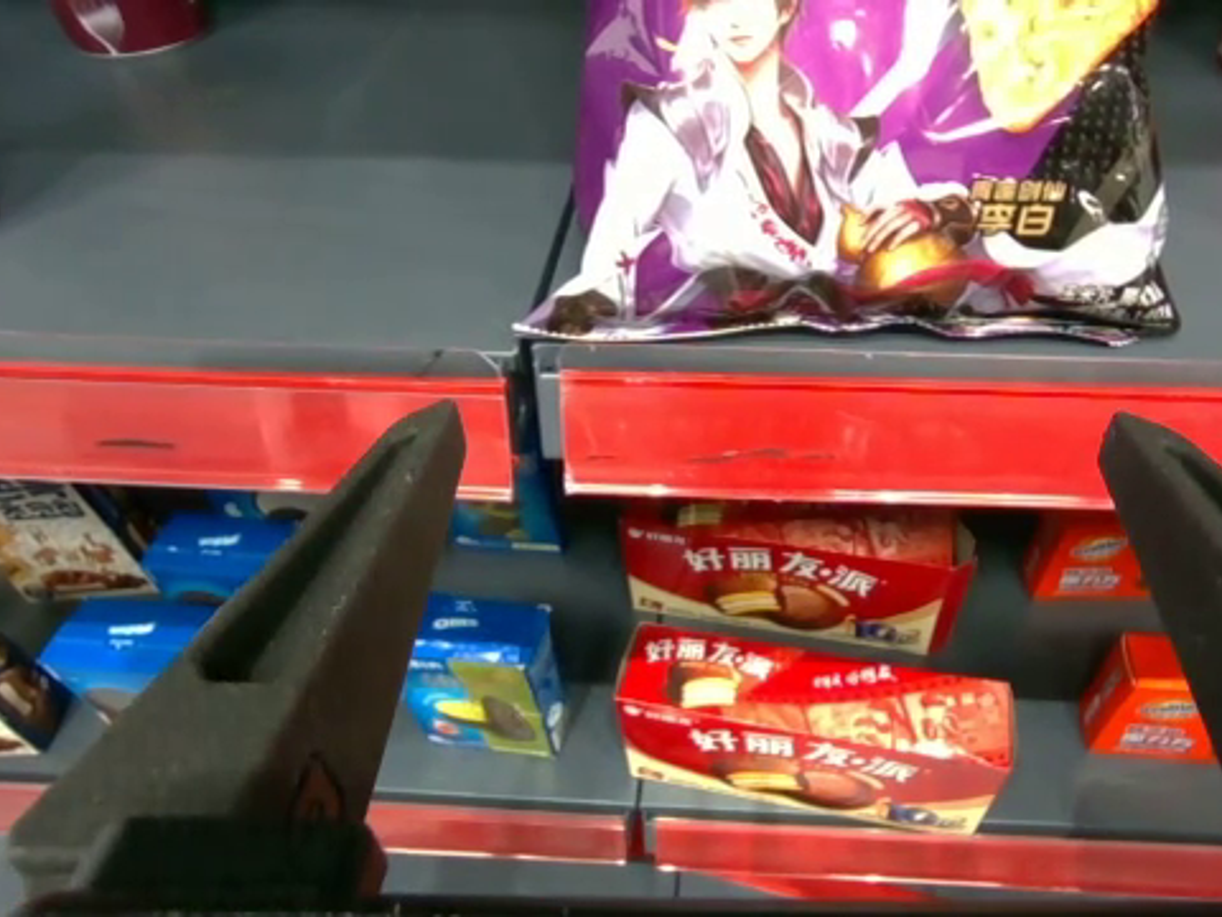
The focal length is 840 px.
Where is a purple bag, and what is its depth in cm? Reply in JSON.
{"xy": [866, 166], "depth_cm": 20.7}
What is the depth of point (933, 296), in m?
0.230
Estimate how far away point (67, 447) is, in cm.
26.0
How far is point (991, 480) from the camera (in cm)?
25.1
